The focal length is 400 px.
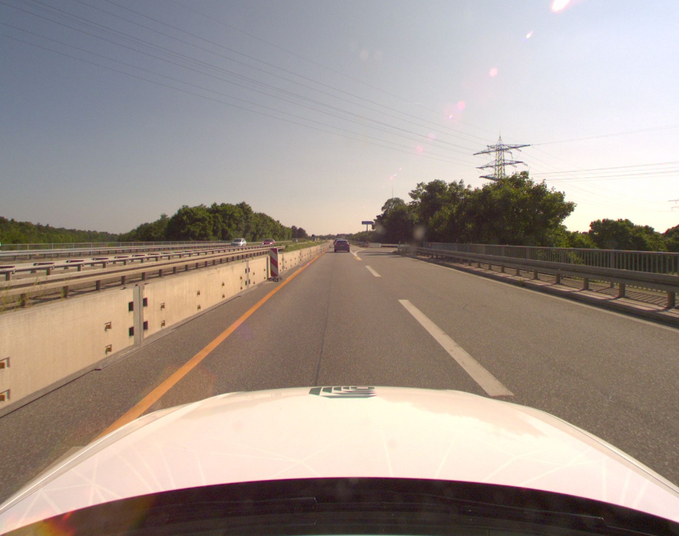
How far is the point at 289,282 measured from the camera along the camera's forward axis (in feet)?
47.2

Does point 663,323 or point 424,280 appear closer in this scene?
point 663,323

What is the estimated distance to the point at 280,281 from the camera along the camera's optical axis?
14.4 meters

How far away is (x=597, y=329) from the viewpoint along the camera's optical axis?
6.47m

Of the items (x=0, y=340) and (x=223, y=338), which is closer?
(x=0, y=340)

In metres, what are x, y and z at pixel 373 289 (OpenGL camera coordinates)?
(0.99, -0.60, -11.66)

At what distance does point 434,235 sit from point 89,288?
31.6m

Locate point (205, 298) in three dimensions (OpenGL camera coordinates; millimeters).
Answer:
(-2783, -621, -8386)

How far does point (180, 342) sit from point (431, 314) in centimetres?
459

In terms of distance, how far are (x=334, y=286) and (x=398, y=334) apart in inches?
239

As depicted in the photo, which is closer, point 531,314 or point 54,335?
point 54,335

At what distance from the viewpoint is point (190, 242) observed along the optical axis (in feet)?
197

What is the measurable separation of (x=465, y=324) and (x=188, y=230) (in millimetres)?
72736

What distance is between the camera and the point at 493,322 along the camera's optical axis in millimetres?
7145

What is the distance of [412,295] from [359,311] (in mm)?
2681

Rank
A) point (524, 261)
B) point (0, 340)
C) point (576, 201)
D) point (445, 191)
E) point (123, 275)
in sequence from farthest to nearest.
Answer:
point (445, 191)
point (576, 201)
point (524, 261)
point (123, 275)
point (0, 340)

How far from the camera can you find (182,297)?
286 inches

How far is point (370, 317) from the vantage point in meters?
7.63

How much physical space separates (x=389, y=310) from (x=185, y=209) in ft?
252

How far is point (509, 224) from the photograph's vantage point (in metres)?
26.1

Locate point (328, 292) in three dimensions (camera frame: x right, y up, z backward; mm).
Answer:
(-308, -647, -11221)

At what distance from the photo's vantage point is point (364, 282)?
1373 cm

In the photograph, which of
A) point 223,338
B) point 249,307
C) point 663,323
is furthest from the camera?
point 249,307
